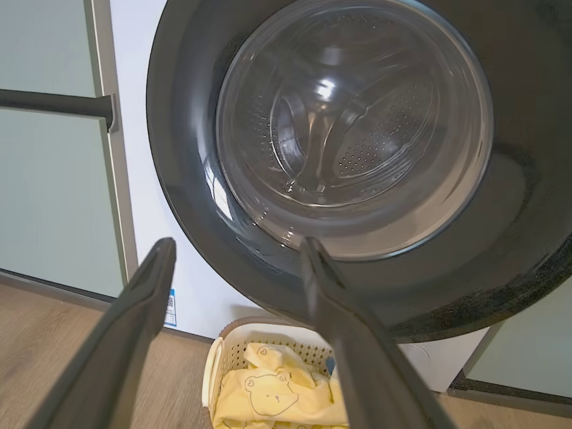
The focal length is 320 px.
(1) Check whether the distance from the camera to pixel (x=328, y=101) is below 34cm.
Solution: No.
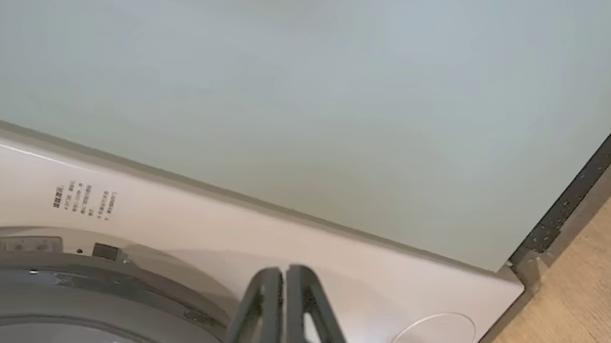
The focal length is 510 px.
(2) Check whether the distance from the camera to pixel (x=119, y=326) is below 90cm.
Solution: Yes.
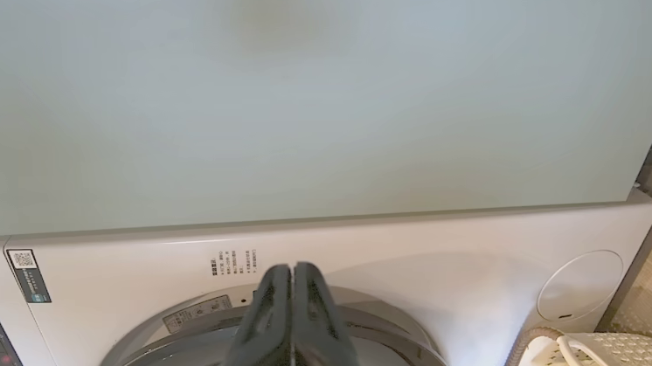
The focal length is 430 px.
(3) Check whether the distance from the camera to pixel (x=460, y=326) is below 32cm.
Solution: No.
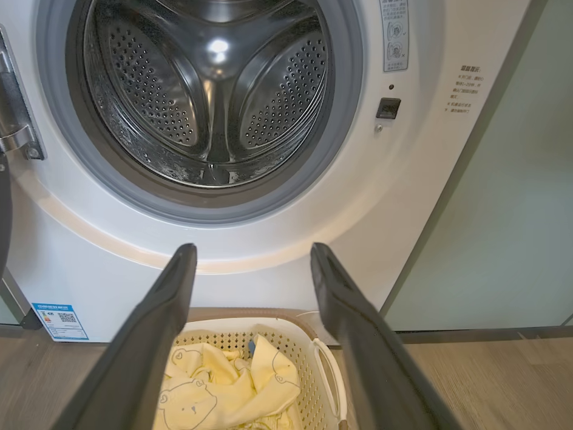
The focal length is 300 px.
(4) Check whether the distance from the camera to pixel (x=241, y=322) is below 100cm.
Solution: Yes.
